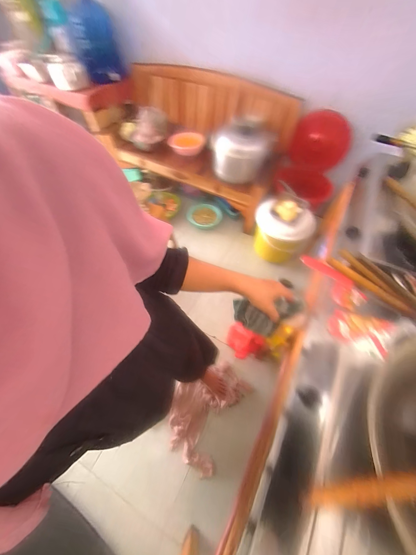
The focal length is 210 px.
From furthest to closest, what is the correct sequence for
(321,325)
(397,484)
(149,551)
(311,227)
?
(311,227) → (149,551) → (321,325) → (397,484)

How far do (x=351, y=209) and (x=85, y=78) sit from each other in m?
2.122

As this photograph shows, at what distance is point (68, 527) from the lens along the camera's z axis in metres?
0.818

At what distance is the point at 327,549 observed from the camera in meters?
0.353

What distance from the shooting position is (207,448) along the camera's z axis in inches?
41.25

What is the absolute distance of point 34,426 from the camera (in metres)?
0.144

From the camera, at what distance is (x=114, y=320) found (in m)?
0.194

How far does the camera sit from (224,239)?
179.9 cm

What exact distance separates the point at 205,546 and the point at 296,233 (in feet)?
4.829

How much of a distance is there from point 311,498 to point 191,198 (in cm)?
188.0

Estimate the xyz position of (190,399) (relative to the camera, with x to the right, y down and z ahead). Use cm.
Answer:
(-8.5, 61.6, 111.4)

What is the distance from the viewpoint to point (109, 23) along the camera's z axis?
126.8cm

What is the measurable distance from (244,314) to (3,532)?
38.2cm

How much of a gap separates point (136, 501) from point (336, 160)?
7.252 ft

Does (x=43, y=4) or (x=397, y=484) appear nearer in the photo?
(x=397, y=484)

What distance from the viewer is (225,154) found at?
126.0cm

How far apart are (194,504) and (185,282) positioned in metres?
1.217

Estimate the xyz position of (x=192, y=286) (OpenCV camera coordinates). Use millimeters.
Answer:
(-29, 14, 409)

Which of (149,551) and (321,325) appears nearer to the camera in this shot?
(321,325)

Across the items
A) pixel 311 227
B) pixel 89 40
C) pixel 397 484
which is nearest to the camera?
pixel 397 484

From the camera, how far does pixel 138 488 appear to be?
998 mm

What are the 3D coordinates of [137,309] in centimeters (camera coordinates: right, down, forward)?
(-7.3, 3.2, 22.4)

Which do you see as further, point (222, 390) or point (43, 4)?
point (43, 4)
